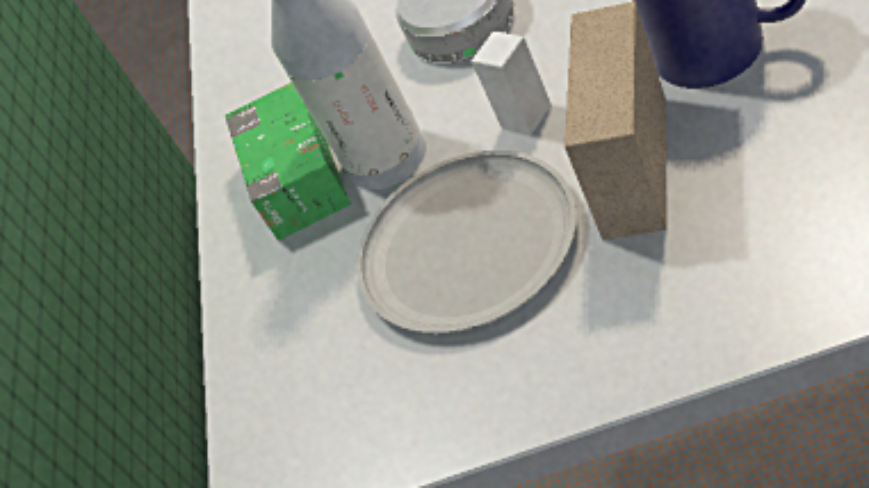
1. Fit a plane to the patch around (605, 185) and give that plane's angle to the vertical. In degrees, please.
~0°.
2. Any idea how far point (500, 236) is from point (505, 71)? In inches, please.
~4 inches.
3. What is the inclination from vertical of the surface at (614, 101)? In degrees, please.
~90°.
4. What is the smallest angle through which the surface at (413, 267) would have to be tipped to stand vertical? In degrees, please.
~90°.
